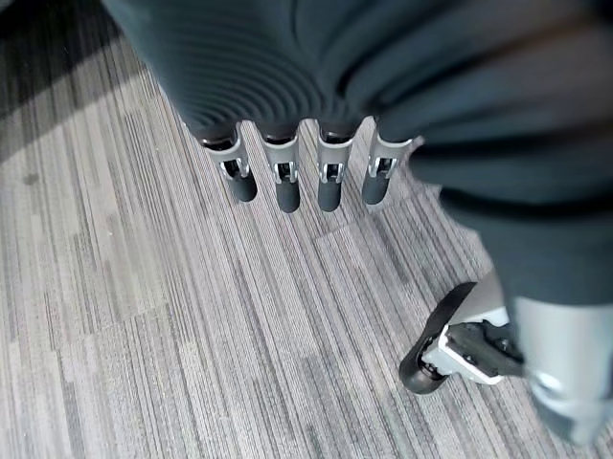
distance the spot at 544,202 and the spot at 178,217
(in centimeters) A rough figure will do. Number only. 57
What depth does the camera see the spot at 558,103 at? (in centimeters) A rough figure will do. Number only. 6
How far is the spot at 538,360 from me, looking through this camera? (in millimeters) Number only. 116
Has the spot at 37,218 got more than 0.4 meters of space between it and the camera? Yes
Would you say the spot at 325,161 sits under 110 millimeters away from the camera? No
